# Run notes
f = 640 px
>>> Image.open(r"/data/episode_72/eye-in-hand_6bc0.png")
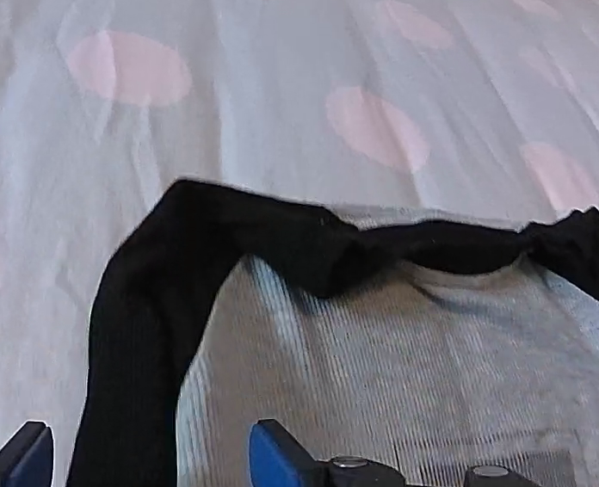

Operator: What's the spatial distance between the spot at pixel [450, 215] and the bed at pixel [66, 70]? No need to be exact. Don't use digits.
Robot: Twenty-two centimetres.
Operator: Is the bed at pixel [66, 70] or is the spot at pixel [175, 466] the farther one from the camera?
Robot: The bed at pixel [66, 70].
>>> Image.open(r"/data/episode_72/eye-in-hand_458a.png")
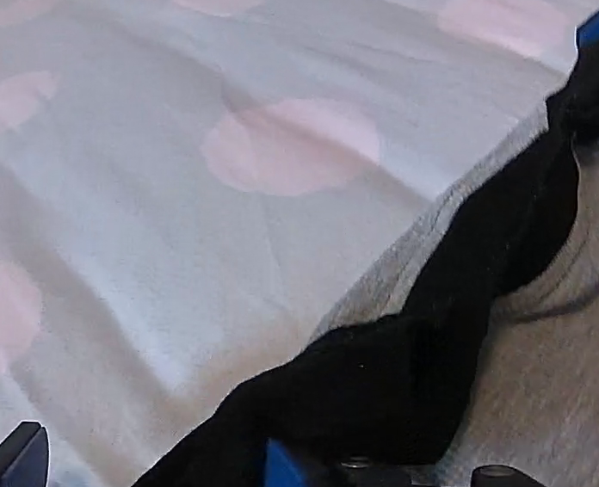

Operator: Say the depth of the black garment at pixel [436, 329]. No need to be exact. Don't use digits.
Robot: Fifteen centimetres.
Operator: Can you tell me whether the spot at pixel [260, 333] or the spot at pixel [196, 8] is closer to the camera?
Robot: The spot at pixel [260, 333].
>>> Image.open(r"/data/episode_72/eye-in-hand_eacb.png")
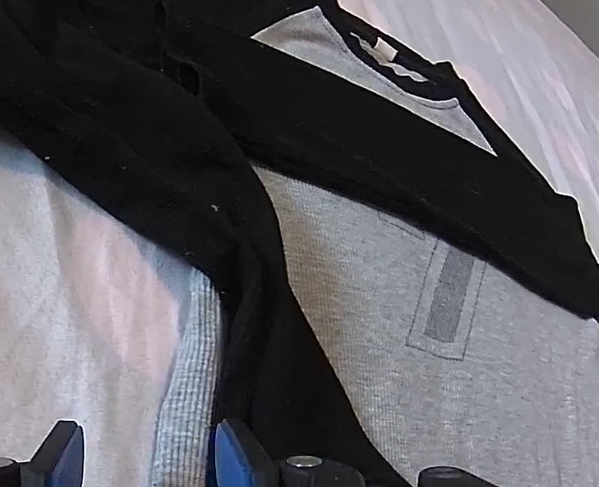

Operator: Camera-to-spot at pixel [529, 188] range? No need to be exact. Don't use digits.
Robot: Forty-eight centimetres.
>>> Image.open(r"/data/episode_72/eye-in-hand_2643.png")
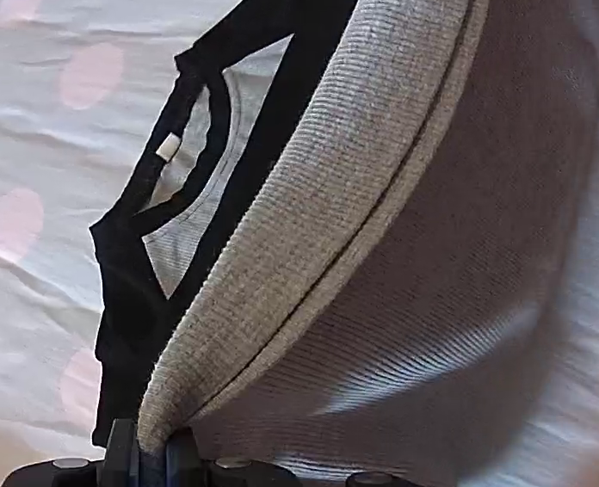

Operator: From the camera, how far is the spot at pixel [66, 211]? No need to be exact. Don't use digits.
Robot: Forty-five centimetres.
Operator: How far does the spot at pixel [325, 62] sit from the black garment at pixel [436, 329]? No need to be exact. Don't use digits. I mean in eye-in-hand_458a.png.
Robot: Eighteen centimetres.
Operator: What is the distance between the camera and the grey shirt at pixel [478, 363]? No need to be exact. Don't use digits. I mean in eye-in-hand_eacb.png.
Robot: Thirty-two centimetres.
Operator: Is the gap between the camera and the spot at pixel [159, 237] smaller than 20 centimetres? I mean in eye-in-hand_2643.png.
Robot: No.
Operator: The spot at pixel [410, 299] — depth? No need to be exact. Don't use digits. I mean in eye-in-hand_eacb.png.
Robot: Thirty-one centimetres.
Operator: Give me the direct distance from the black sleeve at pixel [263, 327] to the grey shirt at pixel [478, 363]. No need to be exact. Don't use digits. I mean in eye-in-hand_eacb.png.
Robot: Fifteen centimetres.
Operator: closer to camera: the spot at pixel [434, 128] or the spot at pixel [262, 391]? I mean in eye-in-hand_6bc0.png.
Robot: The spot at pixel [262, 391].
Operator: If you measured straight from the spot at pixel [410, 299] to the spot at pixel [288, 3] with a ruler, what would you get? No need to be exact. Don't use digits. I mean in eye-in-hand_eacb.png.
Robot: Twenty centimetres.
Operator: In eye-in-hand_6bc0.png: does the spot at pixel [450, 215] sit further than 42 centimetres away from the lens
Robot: No.
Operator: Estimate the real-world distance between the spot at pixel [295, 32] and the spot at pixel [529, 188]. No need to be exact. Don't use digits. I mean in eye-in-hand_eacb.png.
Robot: Twenty-two centimetres.
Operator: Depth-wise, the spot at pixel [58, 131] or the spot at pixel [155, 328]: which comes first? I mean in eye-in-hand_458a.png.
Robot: The spot at pixel [155, 328].
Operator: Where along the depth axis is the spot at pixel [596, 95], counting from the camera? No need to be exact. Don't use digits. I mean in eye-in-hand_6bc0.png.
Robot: Fifty-six centimetres.
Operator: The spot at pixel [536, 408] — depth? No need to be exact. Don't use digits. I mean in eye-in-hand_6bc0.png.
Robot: Twenty-seven centimetres.
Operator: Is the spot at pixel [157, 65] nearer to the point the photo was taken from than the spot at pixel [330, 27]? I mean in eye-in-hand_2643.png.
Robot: No.
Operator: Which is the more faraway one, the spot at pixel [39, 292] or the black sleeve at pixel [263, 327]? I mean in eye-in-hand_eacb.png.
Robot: The black sleeve at pixel [263, 327].
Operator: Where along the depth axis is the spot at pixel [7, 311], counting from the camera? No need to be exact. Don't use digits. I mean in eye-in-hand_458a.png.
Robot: Twenty-one centimetres.
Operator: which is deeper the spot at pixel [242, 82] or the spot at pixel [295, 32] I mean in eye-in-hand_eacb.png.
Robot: The spot at pixel [295, 32].
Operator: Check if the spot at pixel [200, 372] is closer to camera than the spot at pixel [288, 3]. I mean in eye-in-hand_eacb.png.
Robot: Yes.
